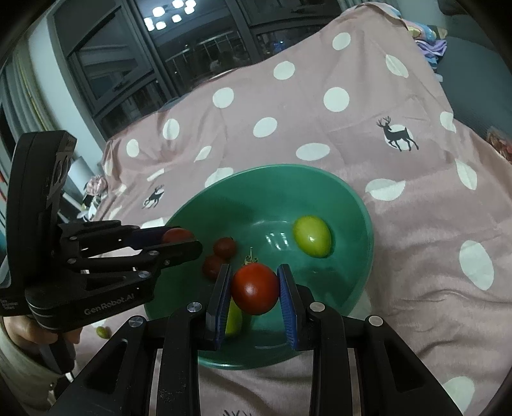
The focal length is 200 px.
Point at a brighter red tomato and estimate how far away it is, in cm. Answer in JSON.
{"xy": [255, 288], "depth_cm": 10.1}
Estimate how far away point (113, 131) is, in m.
1.123
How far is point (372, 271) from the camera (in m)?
0.170
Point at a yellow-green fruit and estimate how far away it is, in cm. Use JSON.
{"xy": [234, 317], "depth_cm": 16.1}
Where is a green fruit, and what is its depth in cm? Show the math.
Position in the image: (312, 236)
Edges: (312, 215), (312, 257)
Span in the image = 257 − 215 = 42 px
Actual span ≈ 4.3 cm
Depth = focal length × actual span / span in the image = 200 × 4.3 / 42 = 20.5 cm
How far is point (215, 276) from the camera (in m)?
0.214
